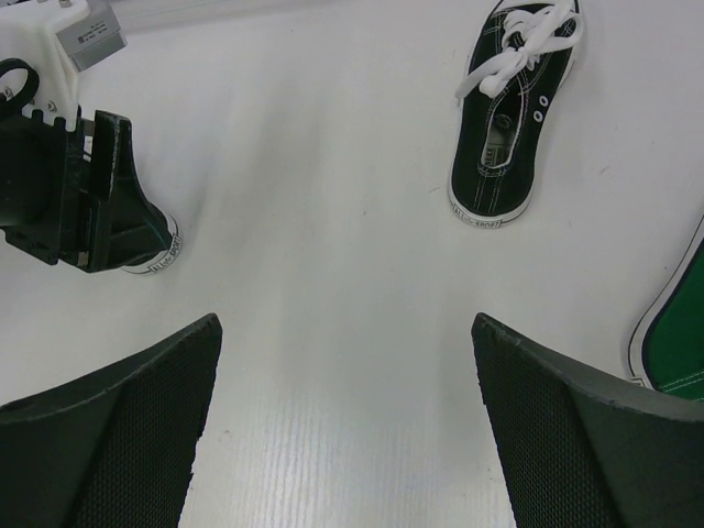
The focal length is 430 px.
Roughly where is the green shoe relative to the camera, in centimeters? Use x right, y down, z forward for the axes and give x, y, z.
=> (18.4, 4.9, 24.7)
To reach the black canvas sneaker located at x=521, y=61, what x, y, z offset in centimeters should be added to the fingertip position? Axes are the camera's: x right, y down, z forward.
=> (12.0, -16.0, 14.3)
